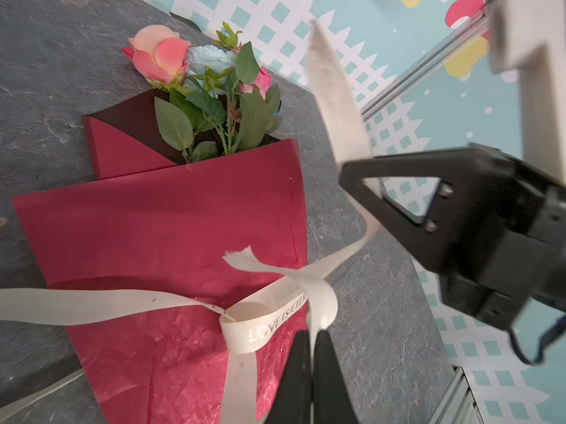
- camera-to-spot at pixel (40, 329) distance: 211 mm
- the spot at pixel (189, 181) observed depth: 274 mm
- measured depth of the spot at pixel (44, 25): 293 mm
